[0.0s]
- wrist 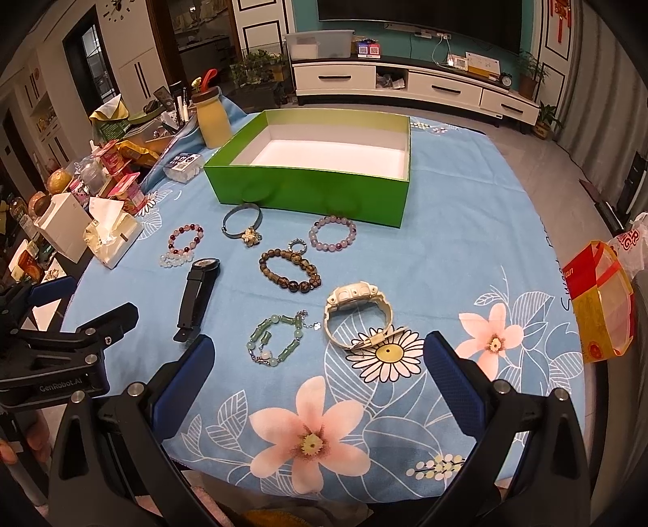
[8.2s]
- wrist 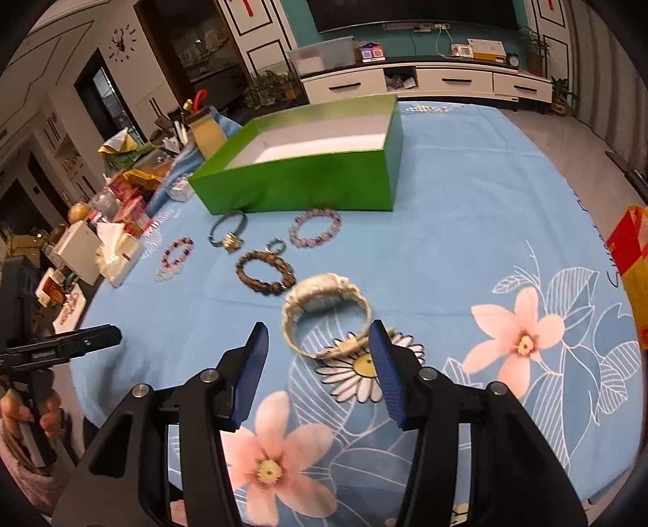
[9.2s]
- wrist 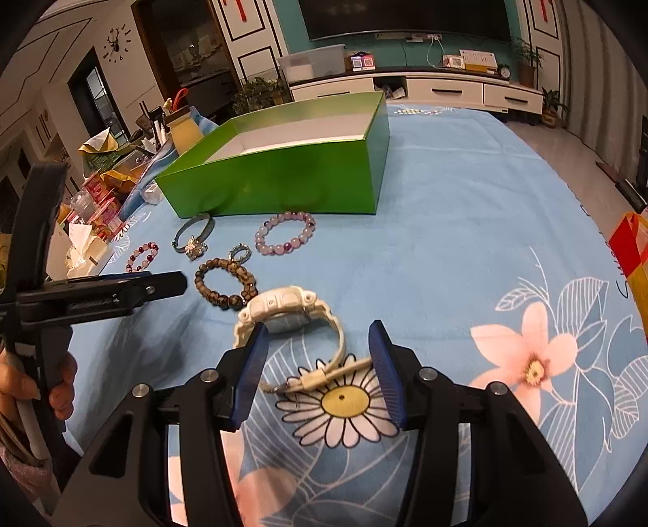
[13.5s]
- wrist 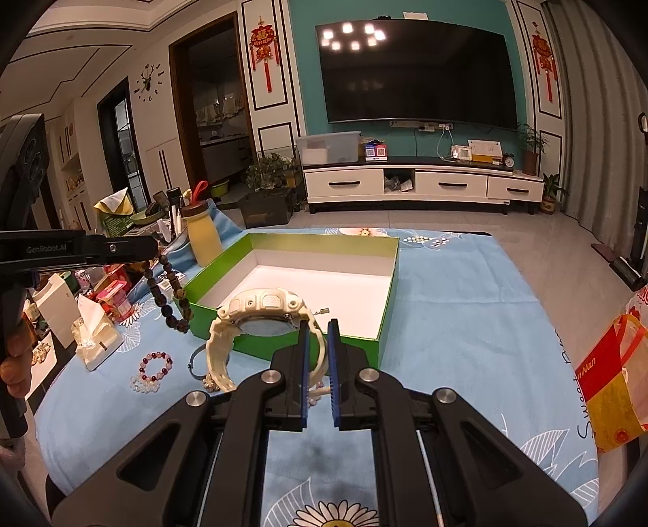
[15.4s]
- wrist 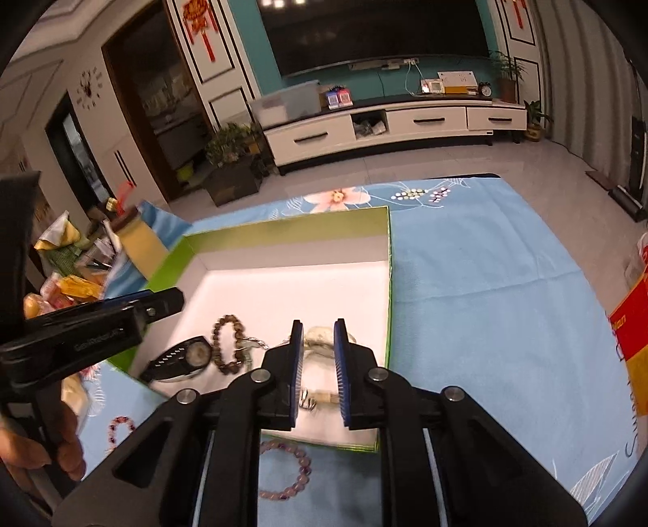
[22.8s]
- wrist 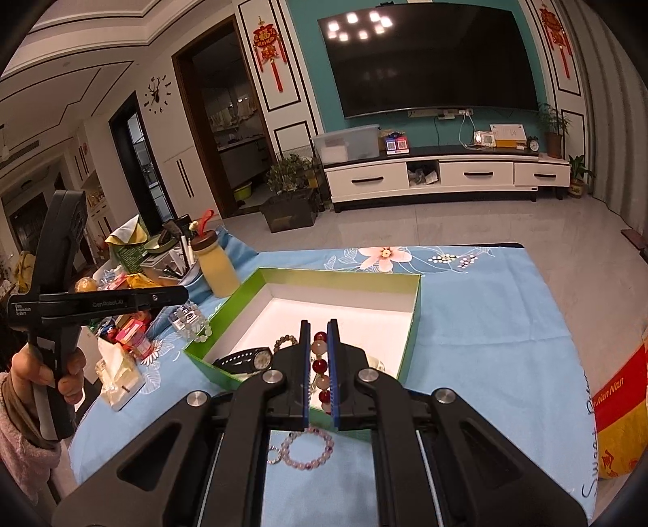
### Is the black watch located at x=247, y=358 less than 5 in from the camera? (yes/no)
no

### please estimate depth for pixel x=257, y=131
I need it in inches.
Close to 142.4 in.

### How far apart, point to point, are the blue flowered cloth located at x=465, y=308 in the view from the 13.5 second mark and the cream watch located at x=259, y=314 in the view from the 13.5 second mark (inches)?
Approximately 12.2 in.

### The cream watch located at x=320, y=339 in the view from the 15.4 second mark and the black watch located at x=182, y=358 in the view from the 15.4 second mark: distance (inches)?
approx 5.8 in

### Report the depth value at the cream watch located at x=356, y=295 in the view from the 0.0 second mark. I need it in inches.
Around 8.4 in.

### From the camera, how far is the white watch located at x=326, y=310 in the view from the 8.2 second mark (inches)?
That's 7.9 in.

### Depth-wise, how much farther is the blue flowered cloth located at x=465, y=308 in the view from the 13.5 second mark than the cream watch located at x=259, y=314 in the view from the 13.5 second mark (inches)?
The blue flowered cloth located at x=465, y=308 in the view from the 13.5 second mark is 7.6 in farther back.

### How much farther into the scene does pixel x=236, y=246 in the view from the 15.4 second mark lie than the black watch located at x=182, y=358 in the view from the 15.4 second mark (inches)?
3.6 in, approximately.

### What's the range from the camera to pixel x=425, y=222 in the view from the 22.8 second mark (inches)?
59.5 in.

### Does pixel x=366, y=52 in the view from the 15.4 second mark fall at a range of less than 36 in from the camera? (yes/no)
no

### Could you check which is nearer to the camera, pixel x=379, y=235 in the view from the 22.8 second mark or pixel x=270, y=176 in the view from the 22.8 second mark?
Pixel x=379, y=235 in the view from the 22.8 second mark is in front.

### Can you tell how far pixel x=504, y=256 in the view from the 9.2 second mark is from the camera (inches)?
Roughly 6.2 in.

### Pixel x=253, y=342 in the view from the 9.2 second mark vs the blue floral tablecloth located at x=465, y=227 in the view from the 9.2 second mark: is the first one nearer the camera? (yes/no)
yes

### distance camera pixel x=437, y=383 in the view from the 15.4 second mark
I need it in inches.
I'd say 6.6 in.

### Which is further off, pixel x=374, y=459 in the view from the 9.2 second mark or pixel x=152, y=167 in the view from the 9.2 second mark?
Pixel x=152, y=167 in the view from the 9.2 second mark lies farther out.

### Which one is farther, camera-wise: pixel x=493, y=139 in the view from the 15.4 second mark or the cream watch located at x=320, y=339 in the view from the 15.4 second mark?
It's pixel x=493, y=139 in the view from the 15.4 second mark.

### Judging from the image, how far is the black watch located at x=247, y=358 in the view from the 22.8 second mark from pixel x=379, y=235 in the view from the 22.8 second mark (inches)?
Roughly 52.1 in.

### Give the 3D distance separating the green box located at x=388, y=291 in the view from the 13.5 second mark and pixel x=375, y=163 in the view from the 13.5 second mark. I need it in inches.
Straight line: 64.8 in.

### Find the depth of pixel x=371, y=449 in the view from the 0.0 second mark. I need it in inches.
It's 6.5 in away.

